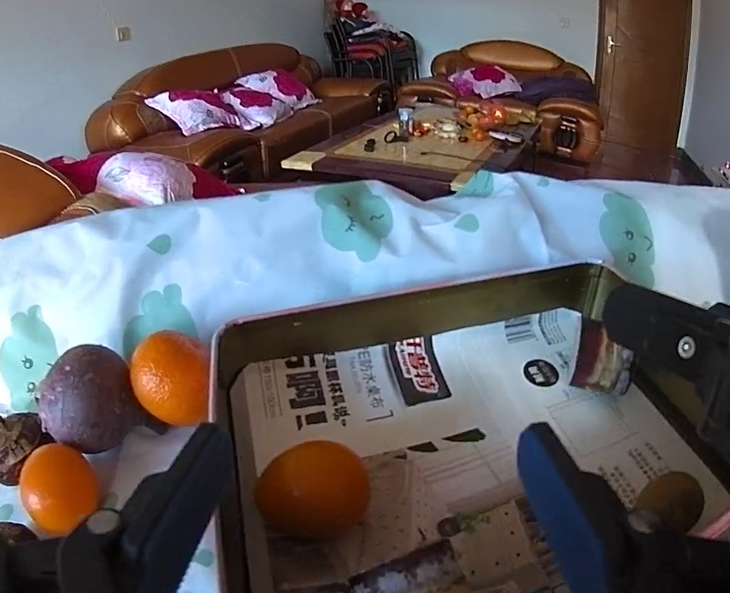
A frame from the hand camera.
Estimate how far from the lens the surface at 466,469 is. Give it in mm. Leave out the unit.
172
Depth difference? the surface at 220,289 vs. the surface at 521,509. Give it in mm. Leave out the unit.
76
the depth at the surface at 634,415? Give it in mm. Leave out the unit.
185
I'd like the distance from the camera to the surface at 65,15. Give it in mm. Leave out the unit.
1703
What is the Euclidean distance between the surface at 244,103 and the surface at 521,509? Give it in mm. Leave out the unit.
2601
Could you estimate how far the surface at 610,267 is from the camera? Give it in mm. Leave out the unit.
213
